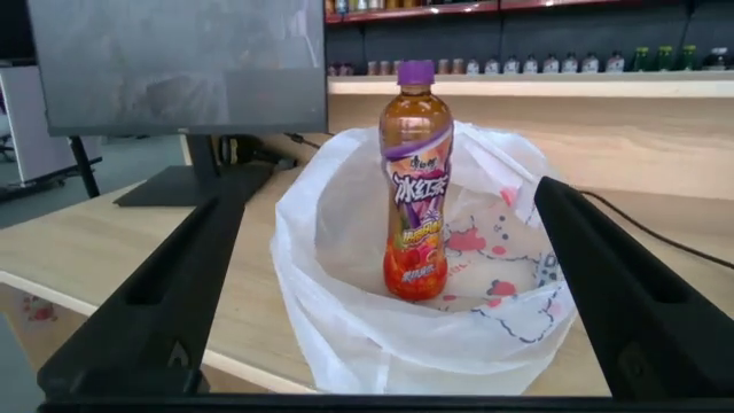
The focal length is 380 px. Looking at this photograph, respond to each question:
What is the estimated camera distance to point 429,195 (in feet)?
1.083

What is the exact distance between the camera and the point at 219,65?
628 millimetres

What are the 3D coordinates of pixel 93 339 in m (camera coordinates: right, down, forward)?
(-0.048, 0.023, 0.065)

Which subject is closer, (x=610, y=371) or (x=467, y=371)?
(x=610, y=371)

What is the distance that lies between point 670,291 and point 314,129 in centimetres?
58.5

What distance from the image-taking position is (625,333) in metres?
0.080

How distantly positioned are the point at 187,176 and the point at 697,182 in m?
0.867

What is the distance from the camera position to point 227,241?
0.342ft

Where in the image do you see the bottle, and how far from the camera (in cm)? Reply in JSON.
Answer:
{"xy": [415, 185], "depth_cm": 32.4}

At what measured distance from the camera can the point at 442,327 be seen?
0.298m

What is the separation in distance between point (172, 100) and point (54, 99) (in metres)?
0.204

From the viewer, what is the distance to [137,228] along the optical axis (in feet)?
1.876

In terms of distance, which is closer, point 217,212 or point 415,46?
point 217,212

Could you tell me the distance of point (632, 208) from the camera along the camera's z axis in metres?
0.529

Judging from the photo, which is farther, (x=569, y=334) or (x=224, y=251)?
(x=569, y=334)

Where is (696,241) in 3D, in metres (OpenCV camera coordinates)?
(0.393, 0.042, 0.444)

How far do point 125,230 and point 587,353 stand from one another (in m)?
0.615

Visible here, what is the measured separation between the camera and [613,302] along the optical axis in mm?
84

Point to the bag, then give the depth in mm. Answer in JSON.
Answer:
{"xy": [333, 310], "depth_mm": 270}
